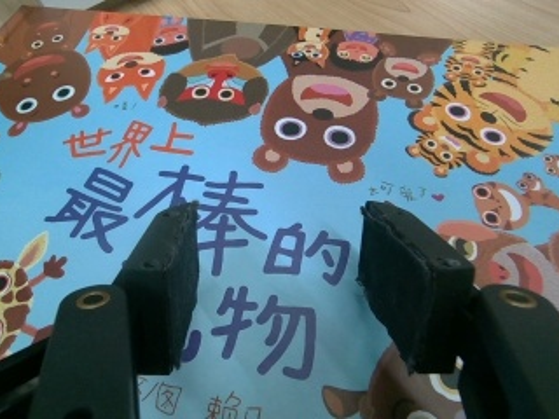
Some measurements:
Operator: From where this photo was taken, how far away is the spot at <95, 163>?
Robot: Around 13.5 centimeters.
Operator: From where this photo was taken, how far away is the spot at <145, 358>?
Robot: Around 6.7 centimeters.
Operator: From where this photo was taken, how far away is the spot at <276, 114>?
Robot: Around 14.8 centimeters.
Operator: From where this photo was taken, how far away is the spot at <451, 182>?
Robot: Around 13.1 centimeters.
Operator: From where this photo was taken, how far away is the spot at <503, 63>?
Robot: Around 16.1 centimeters.
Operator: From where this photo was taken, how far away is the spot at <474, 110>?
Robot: Around 14.8 centimeters.
